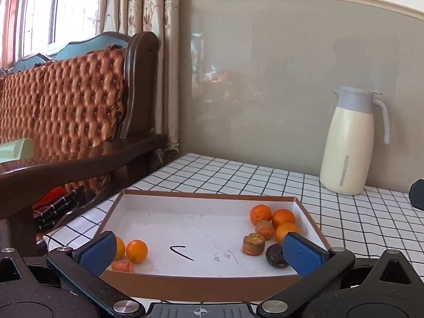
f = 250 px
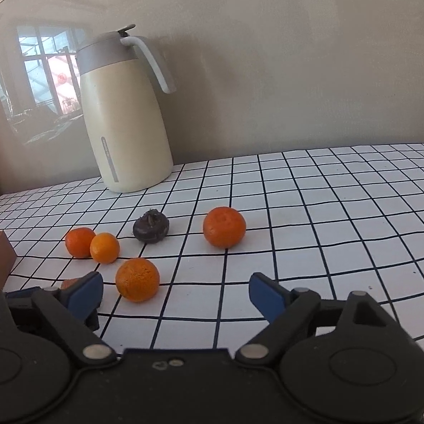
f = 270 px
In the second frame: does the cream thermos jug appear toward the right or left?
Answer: left
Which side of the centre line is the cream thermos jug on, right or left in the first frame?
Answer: right
